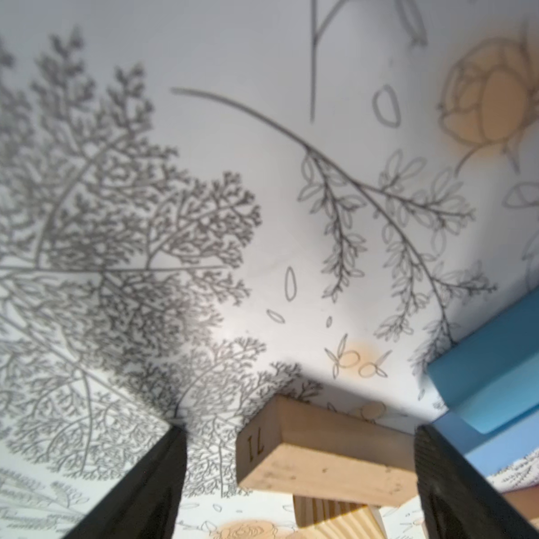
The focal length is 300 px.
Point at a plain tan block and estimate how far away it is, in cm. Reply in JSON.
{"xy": [308, 452], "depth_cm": 8.6}
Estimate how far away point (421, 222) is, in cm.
6.7
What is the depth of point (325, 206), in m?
0.061
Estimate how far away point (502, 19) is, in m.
0.049
